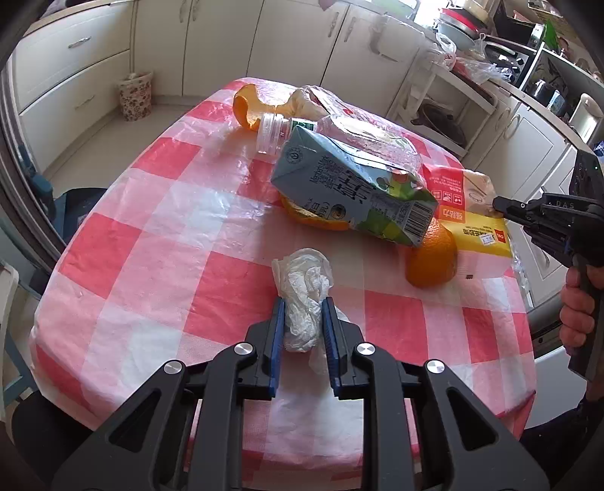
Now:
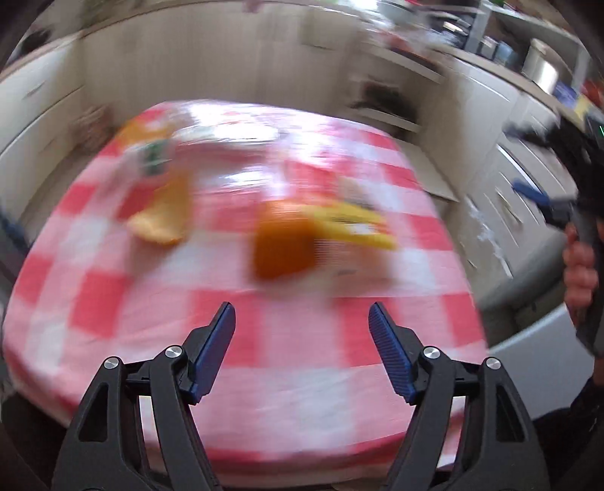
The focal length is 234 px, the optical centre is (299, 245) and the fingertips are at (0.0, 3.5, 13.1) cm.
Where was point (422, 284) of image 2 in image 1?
[503, 302]
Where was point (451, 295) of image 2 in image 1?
[517, 314]
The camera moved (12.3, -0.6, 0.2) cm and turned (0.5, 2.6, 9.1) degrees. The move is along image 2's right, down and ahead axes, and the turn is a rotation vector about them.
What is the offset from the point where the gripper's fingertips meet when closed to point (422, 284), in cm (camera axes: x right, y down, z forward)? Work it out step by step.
Match in image 1: (503, 302)
Lens distortion: too large to triangulate
Depth by eye ≈ 20.1 cm
Right of the camera ≈ 11.9 cm
Down from the camera ≈ 3.8 cm
From the fingertips = (right, down, depth) - fingertips = (11.9, 3.8, 20.1) - (0.0, 3.5, 13.1) = (11.9, 0.3, 7.0) cm
Between the fingers? no
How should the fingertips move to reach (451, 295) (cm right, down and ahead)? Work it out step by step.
Match in image 1: (517, 314)
Lens distortion: too large to triangulate
Depth by eye ≈ 19.6 cm
Right of the camera ≈ 15.4 cm
Down from the camera ≈ 5.1 cm
From the fingertips = (right, down, depth) - fingertips = (15.4, 5.1, 19.6) - (0.0, 3.5, 13.1) = (15.4, 1.6, 6.5) cm
Between the fingers? no
